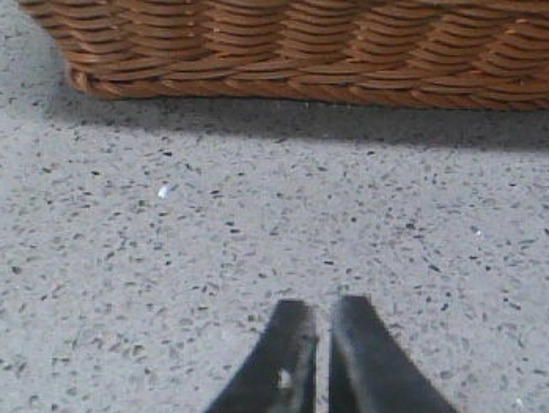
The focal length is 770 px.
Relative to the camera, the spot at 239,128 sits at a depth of 243 mm.
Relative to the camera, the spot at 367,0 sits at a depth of 205 mm.
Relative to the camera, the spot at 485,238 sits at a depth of 207 mm.
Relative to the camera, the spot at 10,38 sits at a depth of 281 mm.
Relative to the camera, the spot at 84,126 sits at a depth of 240 mm.
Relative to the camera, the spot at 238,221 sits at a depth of 208 mm.
